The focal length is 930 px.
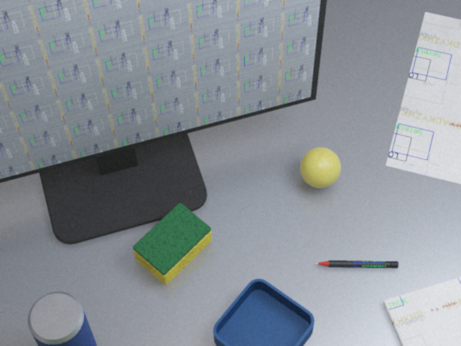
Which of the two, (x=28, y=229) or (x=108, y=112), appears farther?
(x=28, y=229)

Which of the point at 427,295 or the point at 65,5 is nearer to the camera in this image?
the point at 65,5

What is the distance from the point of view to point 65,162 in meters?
1.248

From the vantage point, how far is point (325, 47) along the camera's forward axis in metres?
1.444

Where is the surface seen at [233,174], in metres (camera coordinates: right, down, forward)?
(0.005, 0.002, 1.329)

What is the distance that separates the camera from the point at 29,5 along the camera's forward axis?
98.2 centimetres

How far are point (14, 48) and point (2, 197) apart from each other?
342 mm

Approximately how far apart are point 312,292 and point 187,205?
0.693 feet

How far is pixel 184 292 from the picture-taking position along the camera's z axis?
1.236 metres

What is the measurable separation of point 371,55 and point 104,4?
1.801ft

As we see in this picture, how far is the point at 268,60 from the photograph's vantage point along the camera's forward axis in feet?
3.910

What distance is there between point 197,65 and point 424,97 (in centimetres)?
40.7

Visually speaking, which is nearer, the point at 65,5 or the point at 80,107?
the point at 65,5

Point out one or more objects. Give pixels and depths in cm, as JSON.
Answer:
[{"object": "can", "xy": [60, 321], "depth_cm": 108.7}, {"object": "ball", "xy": [320, 167], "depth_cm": 127.1}]

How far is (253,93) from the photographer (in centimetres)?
124.4

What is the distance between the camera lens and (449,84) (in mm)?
1403

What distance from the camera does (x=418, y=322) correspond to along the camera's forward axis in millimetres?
1200

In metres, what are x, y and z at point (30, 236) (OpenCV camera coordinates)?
(-0.276, 0.087, 1.282)
